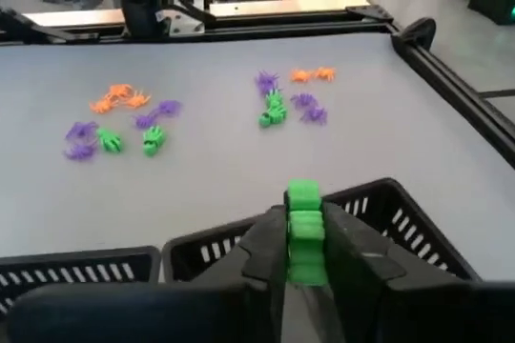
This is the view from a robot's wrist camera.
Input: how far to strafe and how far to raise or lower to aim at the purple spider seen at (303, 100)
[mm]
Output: right: 25 mm / up: 6 mm
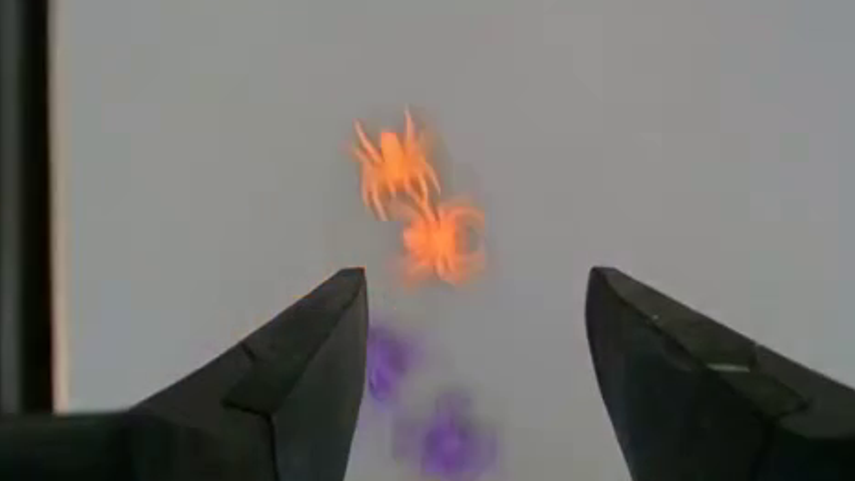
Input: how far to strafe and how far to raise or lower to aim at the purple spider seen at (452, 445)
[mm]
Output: left: 2 mm / down: 83 mm
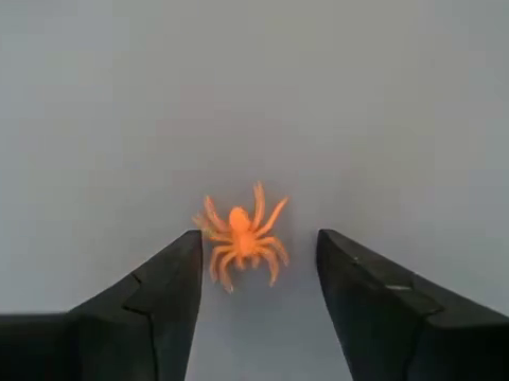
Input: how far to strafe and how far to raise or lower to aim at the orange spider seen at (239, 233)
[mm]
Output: left: 8 mm / up: 3 mm
